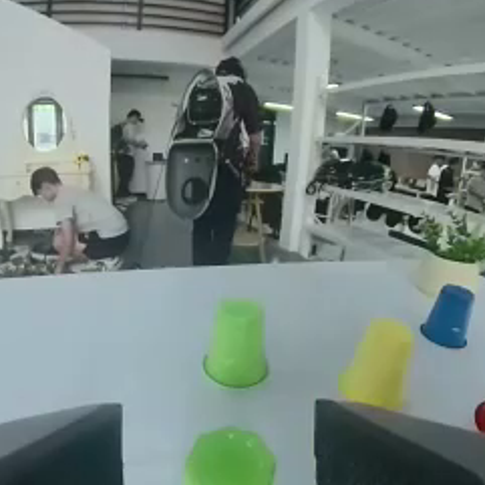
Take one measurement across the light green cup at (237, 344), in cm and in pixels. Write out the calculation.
Physical span ~ 5.3 cm
Edges: (212, 344), (264, 344)
Span in the image = 264 - 212 = 52 px
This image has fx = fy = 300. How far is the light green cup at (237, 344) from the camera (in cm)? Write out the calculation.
Distance from the camera = focal length * physical span / span in the image = 300 * 5.3 / 52 = 30.6 cm
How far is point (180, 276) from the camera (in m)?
0.583
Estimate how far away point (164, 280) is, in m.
0.563
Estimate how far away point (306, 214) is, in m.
3.022
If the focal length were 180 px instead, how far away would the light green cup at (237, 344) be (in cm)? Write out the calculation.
Distance from the camera = focal length * physical span / span in the image = 180 * 5.3 / 52 = 18.3 cm
